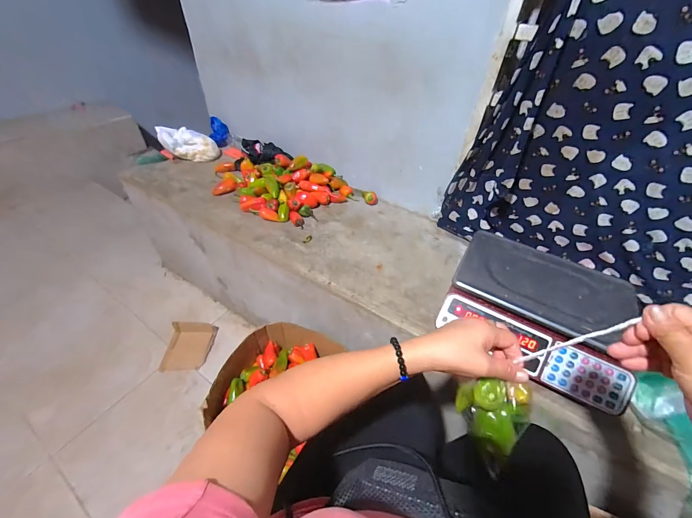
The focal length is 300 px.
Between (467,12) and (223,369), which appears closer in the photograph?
(467,12)

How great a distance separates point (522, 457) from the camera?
0.452m

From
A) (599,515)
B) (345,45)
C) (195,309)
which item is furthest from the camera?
(195,309)

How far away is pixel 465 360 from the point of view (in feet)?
1.080

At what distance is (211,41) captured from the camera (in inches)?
40.78

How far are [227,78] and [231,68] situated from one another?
44 mm

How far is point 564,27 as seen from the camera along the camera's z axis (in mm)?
515

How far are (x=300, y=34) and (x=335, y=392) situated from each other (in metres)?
0.982

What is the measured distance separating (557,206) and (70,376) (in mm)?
1753

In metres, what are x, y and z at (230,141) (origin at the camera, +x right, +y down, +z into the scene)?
(-0.485, -0.493, 1.248)

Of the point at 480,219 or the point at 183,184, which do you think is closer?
the point at 480,219

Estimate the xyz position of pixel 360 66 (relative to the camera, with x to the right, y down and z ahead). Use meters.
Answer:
(0.042, -0.538, 0.830)

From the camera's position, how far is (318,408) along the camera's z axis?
32.5 centimetres

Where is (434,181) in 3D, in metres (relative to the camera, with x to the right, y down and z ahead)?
(0.274, -0.241, 0.917)

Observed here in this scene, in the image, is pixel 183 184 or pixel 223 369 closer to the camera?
pixel 223 369

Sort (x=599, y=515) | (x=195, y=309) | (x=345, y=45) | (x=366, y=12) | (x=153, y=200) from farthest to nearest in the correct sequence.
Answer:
(x=195, y=309), (x=153, y=200), (x=345, y=45), (x=366, y=12), (x=599, y=515)

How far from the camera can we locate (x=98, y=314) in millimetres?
1248

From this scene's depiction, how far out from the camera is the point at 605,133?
0.607 metres

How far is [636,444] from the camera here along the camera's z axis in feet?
1.710

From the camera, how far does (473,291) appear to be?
630 millimetres

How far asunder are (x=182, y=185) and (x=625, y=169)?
122.3 cm

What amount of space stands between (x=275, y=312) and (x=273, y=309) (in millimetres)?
14

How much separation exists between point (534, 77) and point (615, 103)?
0.161 metres
